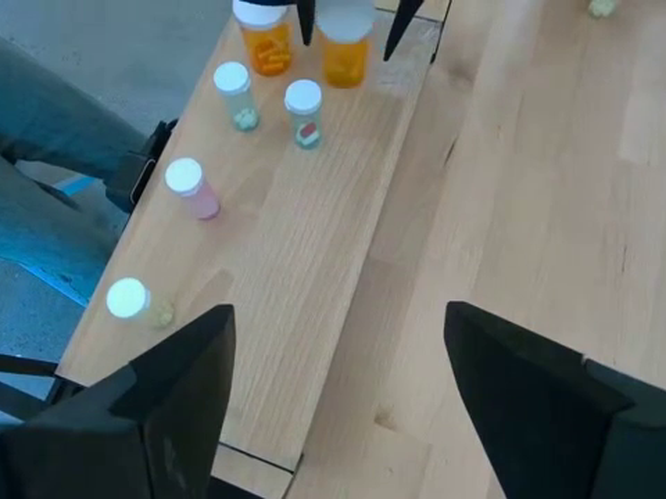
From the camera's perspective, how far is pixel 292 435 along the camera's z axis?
0.314 m

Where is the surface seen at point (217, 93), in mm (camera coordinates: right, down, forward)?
(-107, -143, 405)

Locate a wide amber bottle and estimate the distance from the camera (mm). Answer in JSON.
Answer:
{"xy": [346, 54], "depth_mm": 360}

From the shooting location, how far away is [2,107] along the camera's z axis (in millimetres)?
654

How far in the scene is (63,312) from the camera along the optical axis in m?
1.174

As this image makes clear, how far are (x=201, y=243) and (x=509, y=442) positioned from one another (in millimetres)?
314

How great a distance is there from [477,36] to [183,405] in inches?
19.78

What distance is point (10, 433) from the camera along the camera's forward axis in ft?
0.107

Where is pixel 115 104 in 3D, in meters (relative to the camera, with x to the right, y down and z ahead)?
(-0.705, -0.470, 1.404)

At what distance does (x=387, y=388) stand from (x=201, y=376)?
312mm

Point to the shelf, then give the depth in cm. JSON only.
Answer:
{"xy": [305, 277], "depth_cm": 35.1}

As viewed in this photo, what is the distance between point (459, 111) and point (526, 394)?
0.410 metres

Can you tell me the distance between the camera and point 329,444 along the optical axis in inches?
14.02

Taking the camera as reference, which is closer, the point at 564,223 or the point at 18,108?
the point at 564,223

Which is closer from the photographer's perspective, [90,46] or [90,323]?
[90,323]

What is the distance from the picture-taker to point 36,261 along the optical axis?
716 millimetres

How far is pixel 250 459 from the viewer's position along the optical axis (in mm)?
311

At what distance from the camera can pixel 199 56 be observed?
1.452 metres

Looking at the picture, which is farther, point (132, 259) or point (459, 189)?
point (459, 189)
